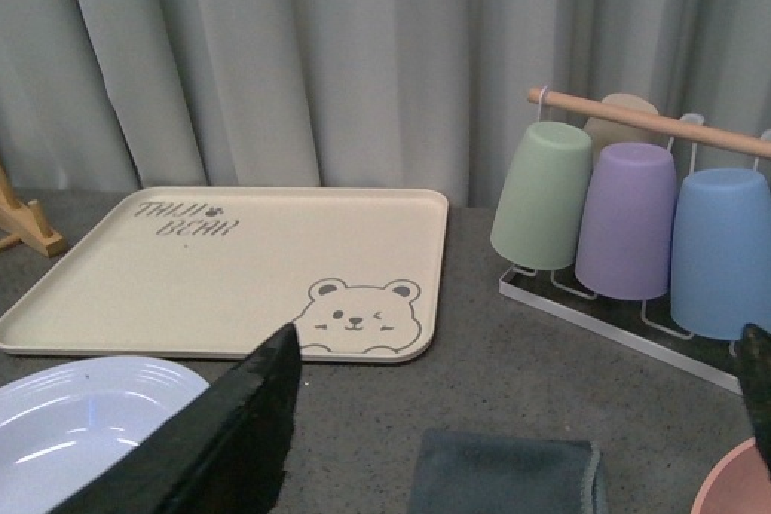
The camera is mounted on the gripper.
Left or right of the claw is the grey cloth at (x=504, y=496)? Right.
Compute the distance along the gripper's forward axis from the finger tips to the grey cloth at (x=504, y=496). ~149 mm.
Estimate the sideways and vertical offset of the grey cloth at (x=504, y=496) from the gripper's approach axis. Right by 20 mm, down by 267 mm.
